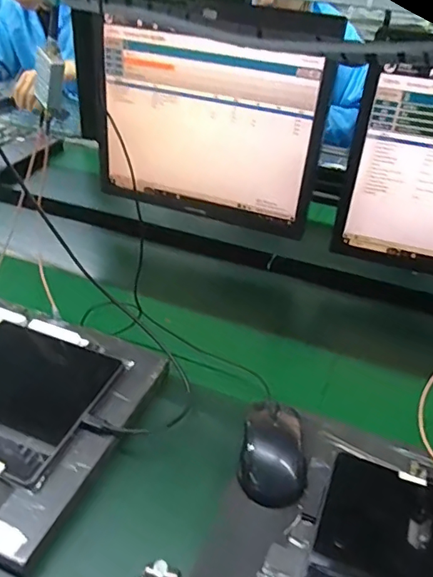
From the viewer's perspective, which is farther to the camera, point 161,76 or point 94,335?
point 161,76

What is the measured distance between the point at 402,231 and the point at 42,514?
0.58m

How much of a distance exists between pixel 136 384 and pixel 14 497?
0.16m

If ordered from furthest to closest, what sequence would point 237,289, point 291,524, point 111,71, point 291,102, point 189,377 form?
1. point 237,289
2. point 111,71
3. point 291,102
4. point 189,377
5. point 291,524

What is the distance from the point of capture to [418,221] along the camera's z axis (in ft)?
2.34

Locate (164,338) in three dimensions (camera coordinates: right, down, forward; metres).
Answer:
(-0.064, 0.061, 0.608)

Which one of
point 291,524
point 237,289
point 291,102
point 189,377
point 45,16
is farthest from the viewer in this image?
point 45,16

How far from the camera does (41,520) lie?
16.87 inches

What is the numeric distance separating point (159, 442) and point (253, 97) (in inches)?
19.16

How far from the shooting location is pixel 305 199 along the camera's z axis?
78.0 centimetres

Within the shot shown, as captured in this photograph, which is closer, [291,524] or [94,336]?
[291,524]

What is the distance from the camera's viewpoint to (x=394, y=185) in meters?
0.69

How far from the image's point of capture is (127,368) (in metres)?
0.56

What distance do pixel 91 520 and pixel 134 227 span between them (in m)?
0.61

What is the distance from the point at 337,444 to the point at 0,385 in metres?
0.38

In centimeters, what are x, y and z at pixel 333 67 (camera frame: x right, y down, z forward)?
(15.6, -29.2, 67.1)

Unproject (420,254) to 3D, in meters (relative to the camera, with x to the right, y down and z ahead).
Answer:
(0.300, -0.050, 0.739)

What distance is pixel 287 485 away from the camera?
45.4cm

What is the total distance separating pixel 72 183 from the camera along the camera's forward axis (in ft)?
3.70

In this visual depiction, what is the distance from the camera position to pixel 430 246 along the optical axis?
0.73 meters

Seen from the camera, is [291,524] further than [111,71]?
No

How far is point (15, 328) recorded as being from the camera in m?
0.61

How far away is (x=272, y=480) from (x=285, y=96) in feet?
1.66
